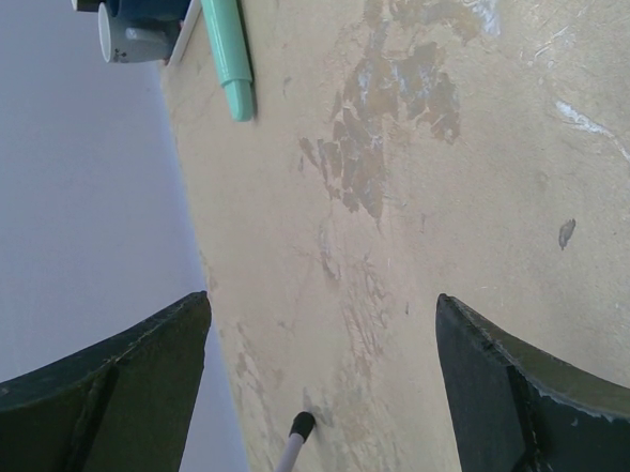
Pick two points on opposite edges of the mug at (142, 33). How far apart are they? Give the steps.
True size ≈ 9.0 cm
Edges: (100, 33), (178, 33)
Size in pixels = 178 - 100 = 78 px
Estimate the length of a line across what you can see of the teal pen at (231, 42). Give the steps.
True size ≈ 3.2 cm
Edges: (211, 47), (244, 40)
Size in pixels = sqrt((244 - 211)^2 + (47 - 40)^2) = 34 px
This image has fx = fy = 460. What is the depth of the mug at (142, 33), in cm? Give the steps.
Depth = focal length * true size / size in pixels = 460 * 9.0 / 78 = 53.1 cm
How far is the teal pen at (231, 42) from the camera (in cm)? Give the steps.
Depth = focal length * true size / size in pixels = 460 * 3.2 / 34 = 43.3 cm
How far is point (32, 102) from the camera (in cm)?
65.4
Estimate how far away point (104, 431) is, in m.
0.08
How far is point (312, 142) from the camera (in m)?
0.37
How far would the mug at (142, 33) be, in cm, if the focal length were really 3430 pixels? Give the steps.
Depth = focal length * true size / size in pixels = 3430 * 9.0 / 78 = 395.8 cm
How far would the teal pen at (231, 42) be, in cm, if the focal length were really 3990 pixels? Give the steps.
Depth = focal length * true size / size in pixels = 3990 * 3.2 / 34 = 375.5 cm
